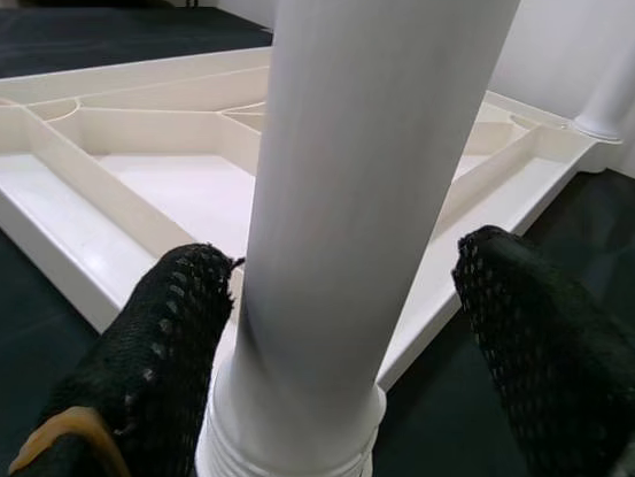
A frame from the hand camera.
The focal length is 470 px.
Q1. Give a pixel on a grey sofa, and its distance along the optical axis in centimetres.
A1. Can't see any grey sofa.

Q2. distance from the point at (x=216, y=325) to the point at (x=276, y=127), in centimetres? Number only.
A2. 3.7

